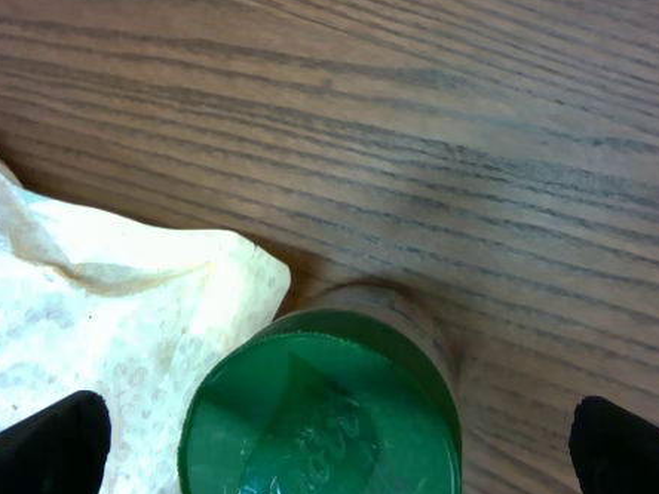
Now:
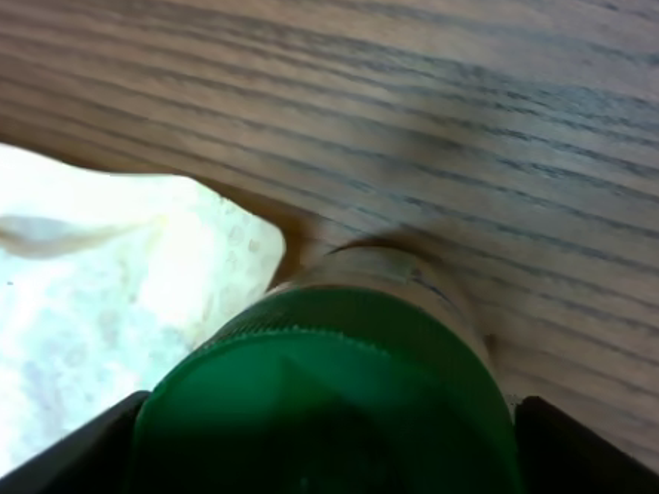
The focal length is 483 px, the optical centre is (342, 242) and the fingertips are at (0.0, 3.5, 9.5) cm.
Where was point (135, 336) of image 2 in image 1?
[185, 361]
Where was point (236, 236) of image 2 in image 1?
[260, 275]
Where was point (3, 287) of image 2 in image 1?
[84, 320]
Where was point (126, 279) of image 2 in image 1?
[180, 314]
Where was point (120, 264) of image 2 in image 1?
[177, 302]
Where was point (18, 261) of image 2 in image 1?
[96, 299]
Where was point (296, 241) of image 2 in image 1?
[302, 277]
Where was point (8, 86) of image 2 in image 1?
[87, 159]
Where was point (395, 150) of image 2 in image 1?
[398, 210]
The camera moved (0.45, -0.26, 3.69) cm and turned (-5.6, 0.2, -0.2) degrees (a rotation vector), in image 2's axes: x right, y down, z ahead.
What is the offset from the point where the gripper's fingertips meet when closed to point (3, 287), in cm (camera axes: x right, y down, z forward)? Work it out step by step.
Match in image 1: (84, 320)
Lens distortion: small
With the camera's turn undone = (84, 320) rotated by (5.6, -0.2, 0.2) degrees = (84, 271)
Parallax in x = 84 - 3 = 81 px
Pixels from centre = 84 - 342 = -258 px
Depth = (focal length * move right - pixels from centre * move ahead) / parallax = (483 * 0.45 - (-258) * 3.69) / 81 = (217.35 - (-952.02)) / 81 = 1169.37 / 81 = 14.4 cm
Right of the camera = (x - centre x) * depth / focal length = (3 - 342) * 14.4 / 483 = -10.1 cm
Down from the camera = (y - centre y) * depth / focal length = (287 - 242) * 14.4 / 483 = 1.3 cm
From the fingertips = (right, down, depth) - fingertips = (-10.1, 1.3, 14.4) - (0.0, 3.5, 9.5) = (-10.1, -2.2, 4.9) cm
Would the fingertips close on that exact spot? no
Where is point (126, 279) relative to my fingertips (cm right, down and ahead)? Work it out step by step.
Match in image 1: (180, 314)
Lens distortion: small
With the camera's turn undone = (180, 314) rotated by (5.6, -0.2, 0.2) degrees = (180, 266)
Parallax in x = 180 - 126 = 54 px
Pixels from centre = 180 - 342 = -162 px
Depth = (focal length * move right - pixels from centre * move ahead) / parallax = (483 * 0.45 - (-162) * 3.69) / 54 = (217.35 - (-597.78)) / 54 = 815.13 / 54 = 15.1 cm
Right of the camera = (x - centre x) * depth / focal length = (126 - 342) * 15.1 / 483 = -6.8 cm
Down from the camera = (y - centre y) * depth / focal length = (279 - 242) * 15.1 / 483 = 1.2 cm
From the fingertips = (right, down, depth) - fingertips = (-6.8, 1.2, 15.1) - (0.0, 3.5, 9.5) = (-6.8, -2.3, 5.6) cm
Would the fingertips close on that exact spot? no
